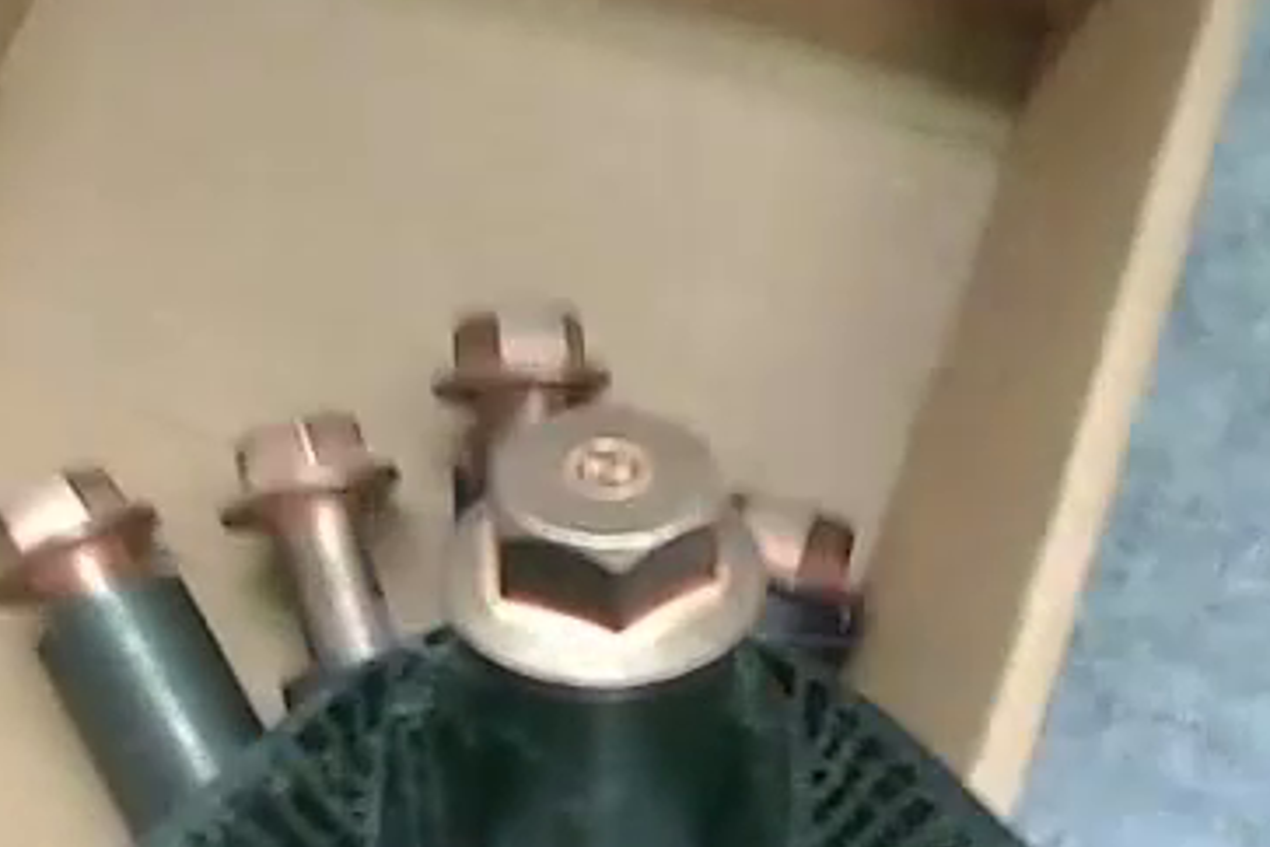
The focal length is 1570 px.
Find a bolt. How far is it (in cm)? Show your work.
Position in the image: (316, 481)
Endpoints: (307, 418), (307, 638)
Size in pixels = 638 − 418 = 220 px
True size ≈ 2.5 cm
Distance from the camera = focal length × true size / size in pixels = 1570 × 2.5 / 220 = 17.8 cm
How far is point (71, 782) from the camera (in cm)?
18.7
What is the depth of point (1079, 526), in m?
0.136
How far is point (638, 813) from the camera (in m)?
0.111
